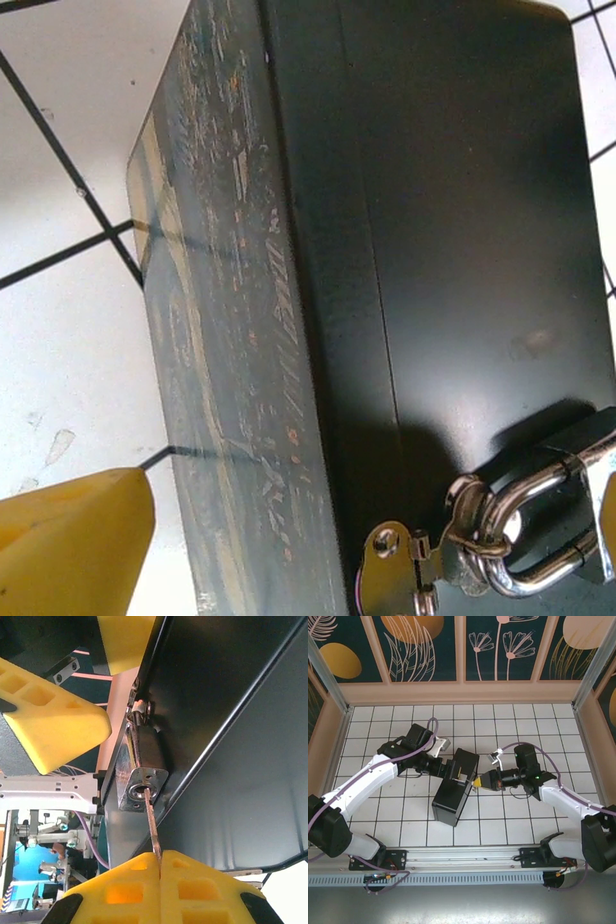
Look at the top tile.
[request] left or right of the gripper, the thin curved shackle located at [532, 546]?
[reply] Right
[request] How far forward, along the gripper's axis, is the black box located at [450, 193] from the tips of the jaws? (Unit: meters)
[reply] 0.031 m
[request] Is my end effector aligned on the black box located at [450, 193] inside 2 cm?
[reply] No
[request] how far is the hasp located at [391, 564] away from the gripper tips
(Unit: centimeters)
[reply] 1.2 cm
